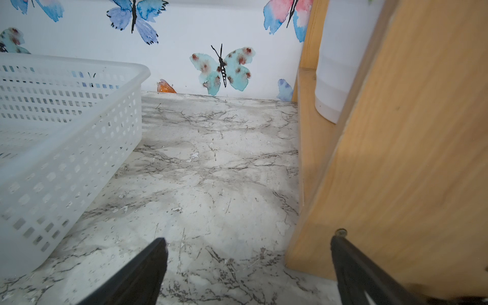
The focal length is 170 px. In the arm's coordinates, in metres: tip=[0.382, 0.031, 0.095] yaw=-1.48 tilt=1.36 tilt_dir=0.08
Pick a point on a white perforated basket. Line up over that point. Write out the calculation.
White perforated basket: at (72, 129)
Spot straight below the gripper: (239, 297)
Error right in the picture ~ -0.141 m
Error up in the picture ~ 0.072 m
Picture right, in the arm's axes = (cos(yaw), sin(yaw)) = (cos(-1.48), sin(-1.48)) = (0.091, -0.996)
Picture up, in the arm's axes = (-sin(yaw), cos(yaw)) = (0.996, 0.091)
Move = error right * picture right + error up * picture up = -0.141 * (0.091, -0.996) + 0.072 * (0.996, 0.091) = (0.059, 0.147) m
Target = tip + move = (0.382, 0.031) + (0.059, 0.147) = (0.441, 0.178) m
Length of the move = sqrt(0.059**2 + 0.147**2) = 0.158 m
Lined up to begin with (within 0.02 m)? 0.158 >= 0.02, so no
